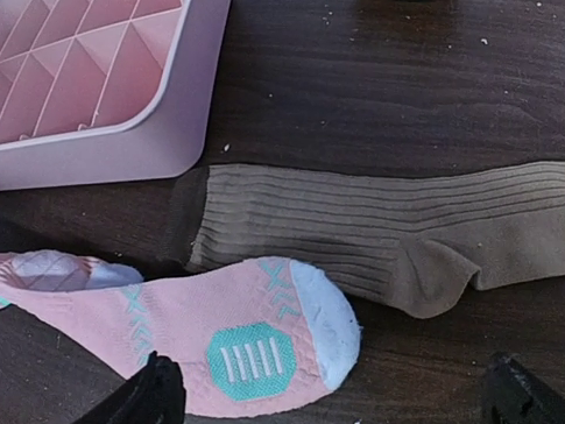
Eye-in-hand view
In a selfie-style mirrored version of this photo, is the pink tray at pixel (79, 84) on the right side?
yes

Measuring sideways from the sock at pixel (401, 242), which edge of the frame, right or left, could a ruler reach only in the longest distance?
left

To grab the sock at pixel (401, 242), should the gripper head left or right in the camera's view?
right

